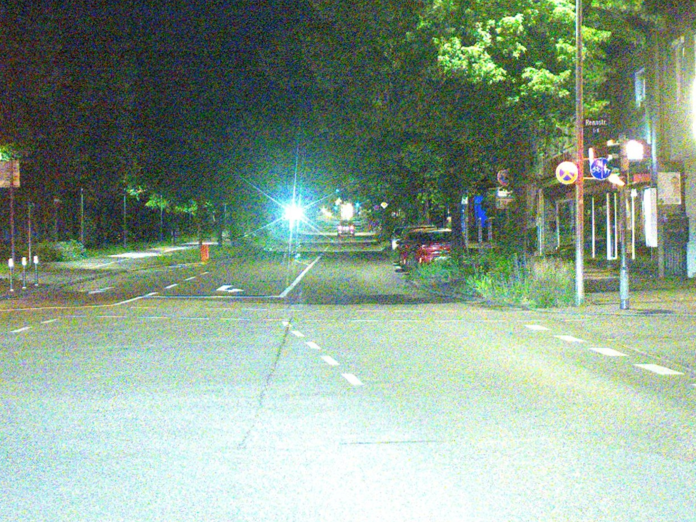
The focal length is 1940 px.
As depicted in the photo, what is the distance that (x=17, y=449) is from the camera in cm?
1303

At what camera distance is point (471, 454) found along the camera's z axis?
13.1 metres

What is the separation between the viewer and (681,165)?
169 ft

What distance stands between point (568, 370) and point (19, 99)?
42424 mm

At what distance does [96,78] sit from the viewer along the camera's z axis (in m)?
68.3

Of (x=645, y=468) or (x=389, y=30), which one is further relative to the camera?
(x=389, y=30)

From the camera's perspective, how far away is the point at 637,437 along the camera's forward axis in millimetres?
14260

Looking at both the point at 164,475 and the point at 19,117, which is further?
the point at 19,117

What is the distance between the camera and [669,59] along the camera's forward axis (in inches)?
2049

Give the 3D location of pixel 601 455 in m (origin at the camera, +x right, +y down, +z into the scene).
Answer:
(1.70, 1.30, 13.13)

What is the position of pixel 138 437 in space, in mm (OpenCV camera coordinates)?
(-1509, 1262, 13992)

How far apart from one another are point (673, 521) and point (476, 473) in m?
2.20

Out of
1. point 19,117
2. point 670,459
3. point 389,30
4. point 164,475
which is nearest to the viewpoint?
point 164,475

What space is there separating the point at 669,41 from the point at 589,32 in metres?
12.6

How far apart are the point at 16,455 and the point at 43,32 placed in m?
49.3

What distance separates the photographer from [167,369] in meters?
20.7

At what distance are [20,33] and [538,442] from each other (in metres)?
46.2

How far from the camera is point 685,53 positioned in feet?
169

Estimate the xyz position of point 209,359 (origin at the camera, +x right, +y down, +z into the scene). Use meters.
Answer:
(-1.60, 1.13, 22.46)

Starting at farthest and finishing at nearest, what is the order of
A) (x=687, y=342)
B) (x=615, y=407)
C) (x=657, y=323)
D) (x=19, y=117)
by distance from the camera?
(x=19, y=117)
(x=657, y=323)
(x=687, y=342)
(x=615, y=407)

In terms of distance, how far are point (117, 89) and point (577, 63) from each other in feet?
107

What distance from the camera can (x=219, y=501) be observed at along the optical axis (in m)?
10.6

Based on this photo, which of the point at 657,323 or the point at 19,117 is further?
the point at 19,117
